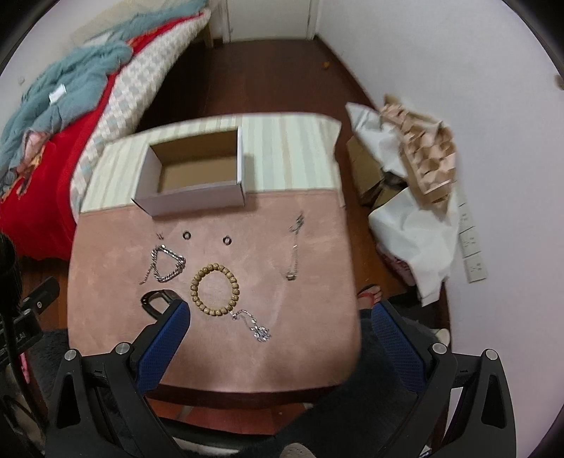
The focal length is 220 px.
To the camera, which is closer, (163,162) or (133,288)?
(133,288)

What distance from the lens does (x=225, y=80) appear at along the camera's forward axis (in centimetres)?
119.1

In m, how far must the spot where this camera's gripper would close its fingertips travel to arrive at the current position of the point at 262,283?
0.20

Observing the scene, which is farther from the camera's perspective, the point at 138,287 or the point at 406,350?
the point at 138,287

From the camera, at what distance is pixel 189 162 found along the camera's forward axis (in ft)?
1.29

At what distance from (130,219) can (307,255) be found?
34.3cm

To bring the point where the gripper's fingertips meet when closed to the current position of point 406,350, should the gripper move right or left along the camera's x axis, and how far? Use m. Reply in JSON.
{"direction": "right", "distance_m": 0.050}

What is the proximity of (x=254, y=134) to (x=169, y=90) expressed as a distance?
1.38 meters

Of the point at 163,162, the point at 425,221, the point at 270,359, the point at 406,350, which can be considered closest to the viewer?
the point at 406,350

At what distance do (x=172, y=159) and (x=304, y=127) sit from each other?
291 mm

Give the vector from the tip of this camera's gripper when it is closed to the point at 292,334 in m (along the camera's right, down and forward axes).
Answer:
(0.016, 0.105, 0.174)

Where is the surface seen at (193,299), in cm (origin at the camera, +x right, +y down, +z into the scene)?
(-13.5, 9.4, 30.9)

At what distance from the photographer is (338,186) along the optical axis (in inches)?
15.61

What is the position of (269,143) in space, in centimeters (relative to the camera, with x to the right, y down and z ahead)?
(-2.2, -19.7, 41.5)

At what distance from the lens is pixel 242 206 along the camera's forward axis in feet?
1.20

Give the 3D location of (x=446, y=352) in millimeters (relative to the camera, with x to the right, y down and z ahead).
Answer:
(64, 44, 57)

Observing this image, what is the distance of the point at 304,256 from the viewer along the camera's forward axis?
342mm

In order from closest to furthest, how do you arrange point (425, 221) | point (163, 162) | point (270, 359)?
point (270, 359)
point (163, 162)
point (425, 221)

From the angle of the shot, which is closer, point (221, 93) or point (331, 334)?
point (331, 334)

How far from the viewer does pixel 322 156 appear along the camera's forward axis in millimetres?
409

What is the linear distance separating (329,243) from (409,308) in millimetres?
651

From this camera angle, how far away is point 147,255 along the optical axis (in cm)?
33.1

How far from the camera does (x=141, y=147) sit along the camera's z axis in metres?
0.41

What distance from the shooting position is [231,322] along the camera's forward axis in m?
0.30

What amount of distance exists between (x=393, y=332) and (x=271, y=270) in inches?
10.22

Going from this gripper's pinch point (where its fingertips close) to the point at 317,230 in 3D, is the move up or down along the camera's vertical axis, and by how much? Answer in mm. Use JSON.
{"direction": "up", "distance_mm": 52}

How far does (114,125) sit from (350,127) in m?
1.12
